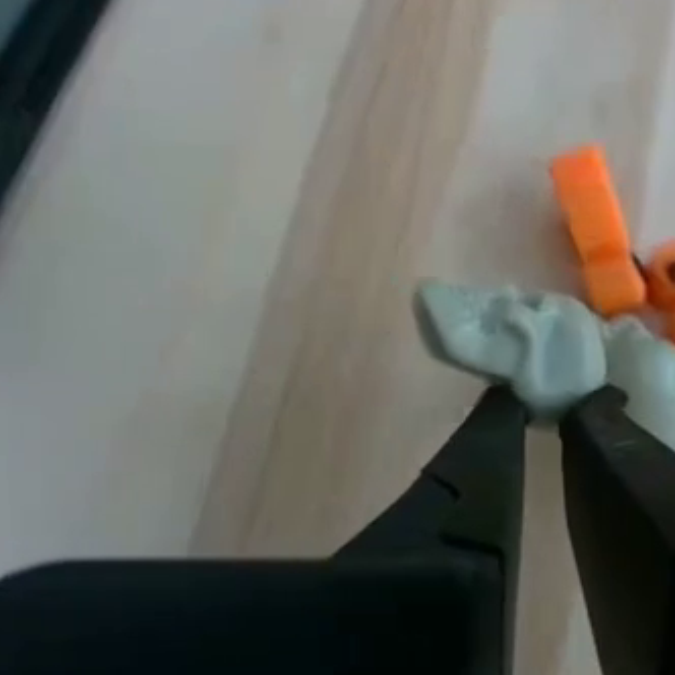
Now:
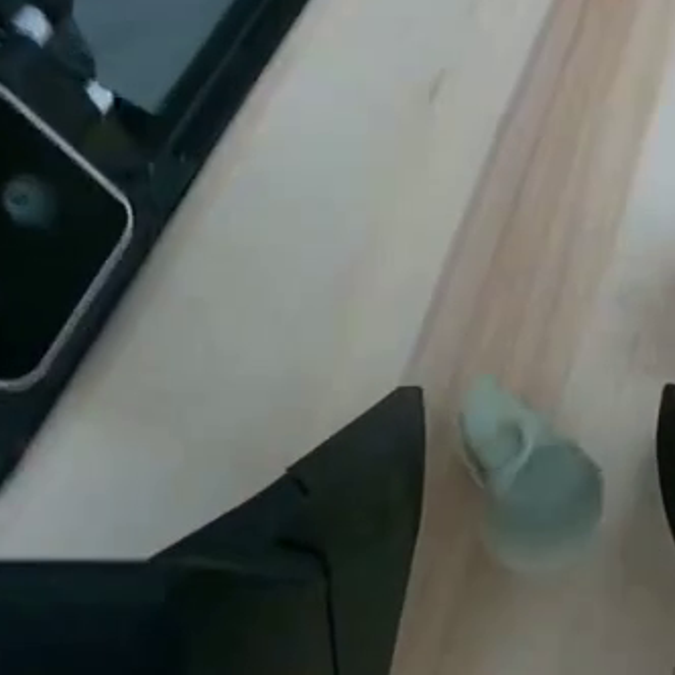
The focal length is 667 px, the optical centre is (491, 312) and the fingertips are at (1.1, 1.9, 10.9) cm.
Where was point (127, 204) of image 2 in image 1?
out of view
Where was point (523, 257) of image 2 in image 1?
[373, 177]
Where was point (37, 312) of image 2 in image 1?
out of view
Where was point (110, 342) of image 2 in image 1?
out of view
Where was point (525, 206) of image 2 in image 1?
[373, 128]
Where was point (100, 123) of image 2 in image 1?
out of view
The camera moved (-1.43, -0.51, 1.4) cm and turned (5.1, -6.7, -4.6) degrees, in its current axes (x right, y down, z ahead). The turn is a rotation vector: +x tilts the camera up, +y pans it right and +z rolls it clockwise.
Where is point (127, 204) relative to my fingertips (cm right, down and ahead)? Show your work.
In image 1: out of view, so can't triangulate
Estimated depth ≈ 13.2 cm
Right of the camera = (x - centre x) × depth / focal length = (127 - 491) × 13.2 / 667 = -7.2 cm
Down from the camera = (y - centre y) × depth / focal length = (204 - 312) × 13.2 / 667 = -2.1 cm
Offset = (right, down, depth) - fingertips = (-7.2, -2.1, 13.2) - (1.1, 1.9, 10.9) = (-8.3, -4.0, 2.3) cm
If I closed now, would that point be between the fingertips? no
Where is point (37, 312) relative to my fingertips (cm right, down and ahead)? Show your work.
In image 1: out of view, so can't triangulate
Estimated depth ≈ 12.0 cm
Right of the camera = (x - centre x) × depth / focal length = (37 - 491) × 12.0 / 667 = -8.2 cm
Down from the camera = (y - centre y) × depth / focal length = (312 - 312) × 12.0 / 667 = 0.0 cm
Offset = (right, down, depth) - fingertips = (-8.2, 0.0, 12.0) - (1.1, 1.9, 10.9) = (-9.3, -1.9, 1.1) cm
If I closed now, would that point be between the fingertips? no
